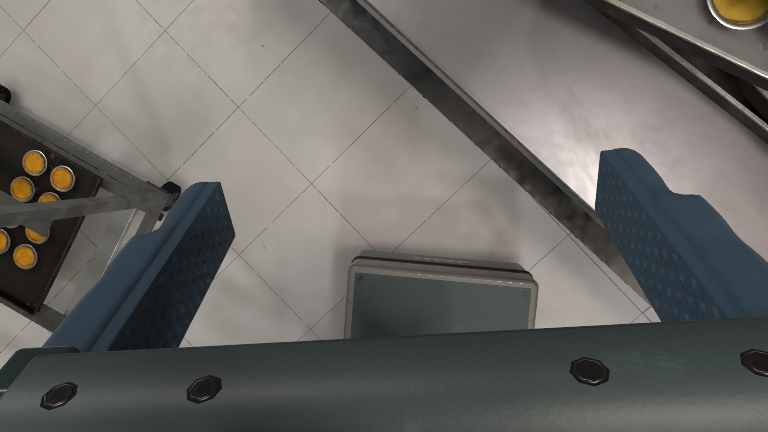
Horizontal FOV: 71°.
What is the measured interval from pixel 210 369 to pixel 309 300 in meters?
1.454

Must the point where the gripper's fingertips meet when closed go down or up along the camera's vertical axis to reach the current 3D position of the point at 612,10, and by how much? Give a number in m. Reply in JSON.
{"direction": "up", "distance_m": 0.174}

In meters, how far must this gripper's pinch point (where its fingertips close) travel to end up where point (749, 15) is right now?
0.461

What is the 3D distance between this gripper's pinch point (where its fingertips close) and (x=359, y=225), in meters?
1.312

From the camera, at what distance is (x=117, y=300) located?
11.4 cm

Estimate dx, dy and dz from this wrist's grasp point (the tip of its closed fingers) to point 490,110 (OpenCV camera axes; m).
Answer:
(0.107, -0.107, 0.417)

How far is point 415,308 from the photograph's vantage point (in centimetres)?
122.7

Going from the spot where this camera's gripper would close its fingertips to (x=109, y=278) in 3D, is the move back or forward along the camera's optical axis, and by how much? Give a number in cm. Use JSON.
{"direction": "back", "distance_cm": 4.1}

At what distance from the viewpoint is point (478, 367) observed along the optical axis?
7.1 cm

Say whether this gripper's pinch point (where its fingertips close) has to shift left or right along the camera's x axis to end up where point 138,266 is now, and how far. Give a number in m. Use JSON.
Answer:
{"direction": "left", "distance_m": 0.064}

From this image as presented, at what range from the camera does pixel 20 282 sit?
139.0 centimetres

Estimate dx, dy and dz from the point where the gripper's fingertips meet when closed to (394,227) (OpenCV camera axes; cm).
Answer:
(2.1, 3.7, 130.3)

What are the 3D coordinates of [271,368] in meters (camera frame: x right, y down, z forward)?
(-0.016, 0.021, 0.075)

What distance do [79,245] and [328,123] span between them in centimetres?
79.5

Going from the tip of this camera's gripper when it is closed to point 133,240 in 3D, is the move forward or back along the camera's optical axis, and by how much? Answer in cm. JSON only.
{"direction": "back", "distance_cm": 2.8}

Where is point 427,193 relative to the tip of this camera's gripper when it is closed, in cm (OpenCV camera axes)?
(11.0, -5.4, 128.8)

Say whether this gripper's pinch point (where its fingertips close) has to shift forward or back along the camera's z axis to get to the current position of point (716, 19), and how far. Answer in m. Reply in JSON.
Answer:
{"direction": "forward", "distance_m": 0.303}

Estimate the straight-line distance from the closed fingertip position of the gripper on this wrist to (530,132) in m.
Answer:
0.450

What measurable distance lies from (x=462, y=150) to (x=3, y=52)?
1300 mm

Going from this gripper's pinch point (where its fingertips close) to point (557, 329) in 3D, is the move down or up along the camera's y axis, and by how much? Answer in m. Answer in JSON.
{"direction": "down", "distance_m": 0.022}
